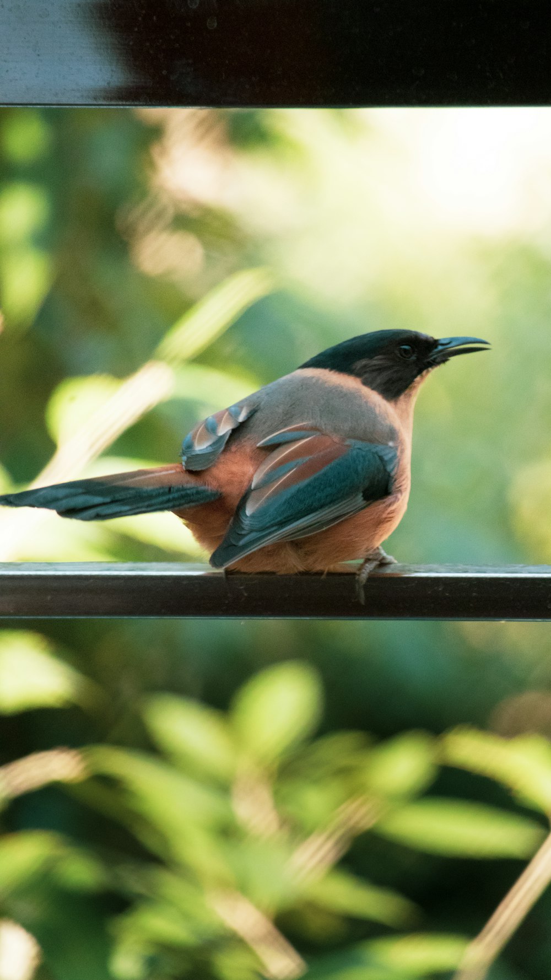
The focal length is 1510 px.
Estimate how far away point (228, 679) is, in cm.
90.3
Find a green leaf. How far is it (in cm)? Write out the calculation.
Position in the image: (460, 830)
Edge pixels: (377, 822), (542, 838)
Span in pixels = √((542 - 377)² + (838 - 822)²) = 166 px
True span ≈ 9.0 cm
Distance from the camera = focal length × true span / span in pixels = 1510 × 9.0 / 166 = 81.9 cm
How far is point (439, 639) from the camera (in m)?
0.884
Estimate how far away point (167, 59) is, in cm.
59.2
